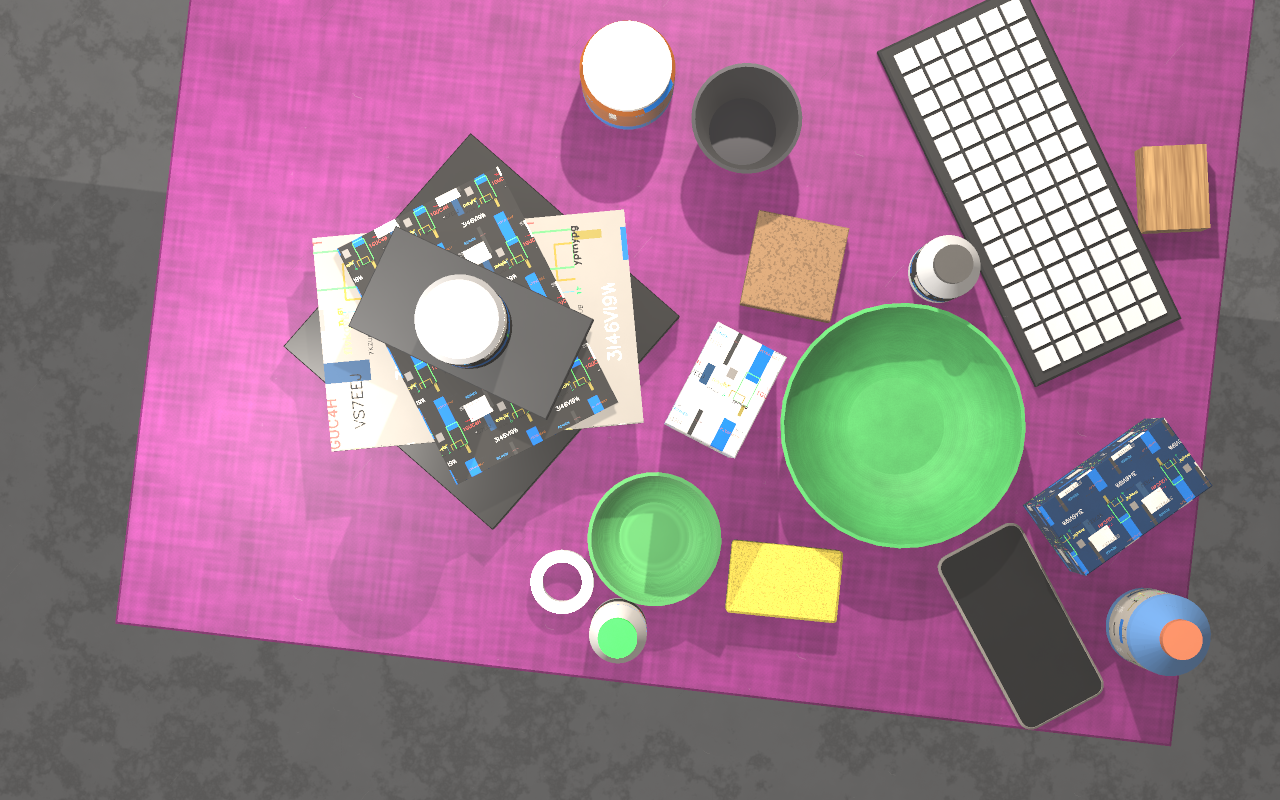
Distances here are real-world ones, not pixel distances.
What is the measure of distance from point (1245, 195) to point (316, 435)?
4.160 ft

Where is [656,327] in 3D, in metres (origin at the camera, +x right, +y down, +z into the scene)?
(0.013, -0.058, 2.125)

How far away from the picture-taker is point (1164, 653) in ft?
6.635

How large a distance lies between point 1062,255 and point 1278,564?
94.5 cm

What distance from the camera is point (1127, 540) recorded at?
6.806ft

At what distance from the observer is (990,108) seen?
7.041ft

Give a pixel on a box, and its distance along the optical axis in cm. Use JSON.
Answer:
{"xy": [532, 313], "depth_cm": 205.6}

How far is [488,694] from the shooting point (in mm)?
2960

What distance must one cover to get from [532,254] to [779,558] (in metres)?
0.314

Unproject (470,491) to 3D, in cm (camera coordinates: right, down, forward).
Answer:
(-13.6, 7.3, 212.3)

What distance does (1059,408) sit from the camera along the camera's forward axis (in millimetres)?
2159

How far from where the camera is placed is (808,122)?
2.163 meters

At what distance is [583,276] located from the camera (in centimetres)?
209.5

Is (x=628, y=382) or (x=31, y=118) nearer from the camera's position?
(x=628, y=382)

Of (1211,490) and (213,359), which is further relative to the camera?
(1211,490)

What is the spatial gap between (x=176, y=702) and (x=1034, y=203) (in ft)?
4.163

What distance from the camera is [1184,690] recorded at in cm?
296.0

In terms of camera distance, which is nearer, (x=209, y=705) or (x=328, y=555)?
(x=328, y=555)
